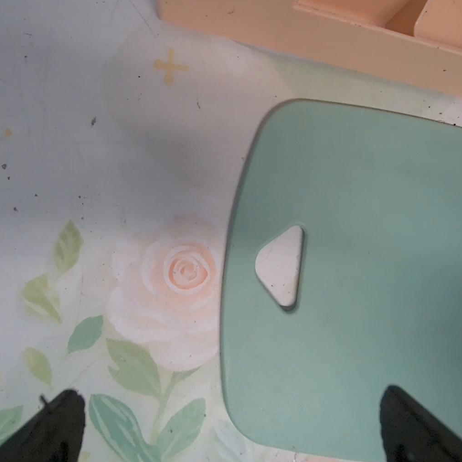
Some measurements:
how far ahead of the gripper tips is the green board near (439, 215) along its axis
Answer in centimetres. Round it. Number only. 15
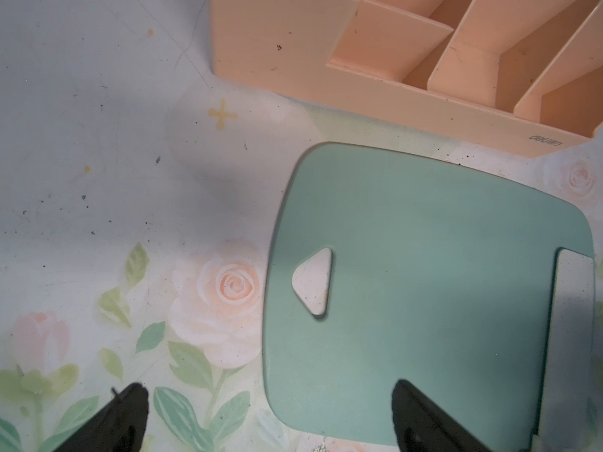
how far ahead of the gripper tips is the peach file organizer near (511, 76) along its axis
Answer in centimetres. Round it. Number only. 18
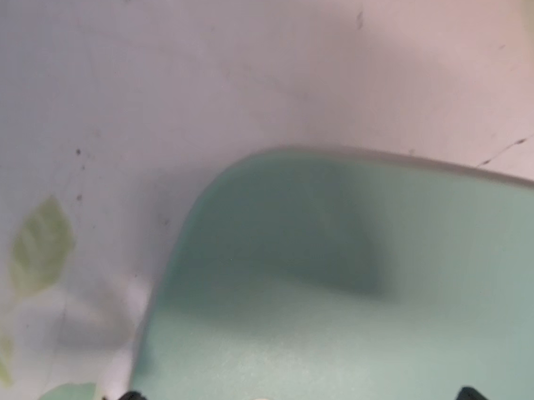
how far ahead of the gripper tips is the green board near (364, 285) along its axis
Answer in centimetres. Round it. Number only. 3
